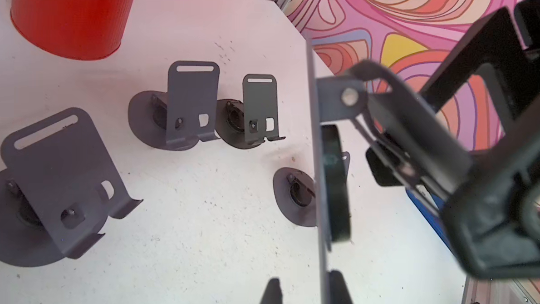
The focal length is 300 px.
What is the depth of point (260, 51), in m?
0.600
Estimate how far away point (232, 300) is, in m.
0.282
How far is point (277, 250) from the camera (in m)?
0.343
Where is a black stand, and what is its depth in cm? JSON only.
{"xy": [40, 208], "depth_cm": 19.3}
